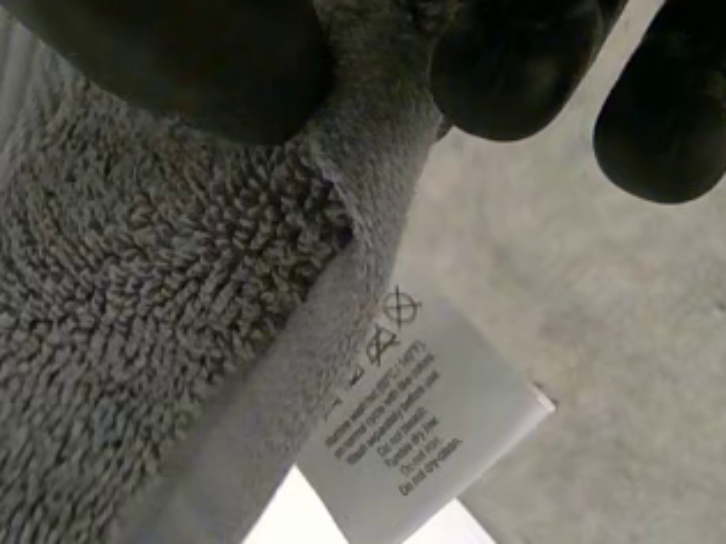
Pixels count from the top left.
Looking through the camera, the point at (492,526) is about 712 millimeters away.
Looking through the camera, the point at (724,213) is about 618 millimeters away.
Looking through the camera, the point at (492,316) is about 689 millimeters away.
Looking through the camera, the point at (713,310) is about 630 millimeters away.
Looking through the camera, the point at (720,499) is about 647 millimeters away.
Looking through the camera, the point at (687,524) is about 658 millimeters away.
